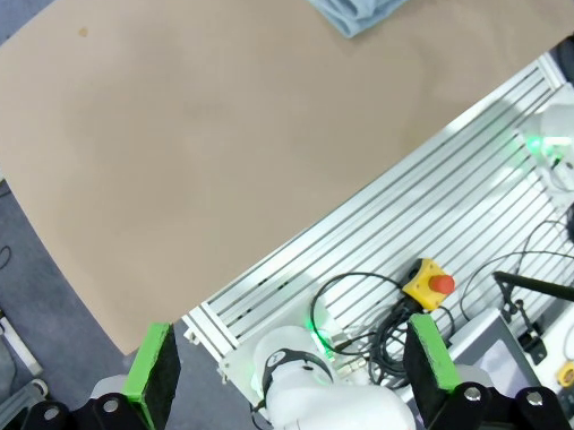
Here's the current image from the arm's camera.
the surface at (253, 398) depth value ... 77.4 cm.
spatial distance the red button @ (446, 284) to the slatted aluminium panel @ (428, 198) ... 18.7 cm.
farther of the surface at (9, 389) and the red button @ (446, 284) ... The surface at (9, 389).
shallower of the slatted aluminium panel @ (428, 198) and the surface at (483, 56) ... The surface at (483, 56).
the surface at (250, 335) vs the surface at (326, 82) nearer ... The surface at (326, 82).
sensor-to-surface at (333, 225) distance ... 79.7 cm.
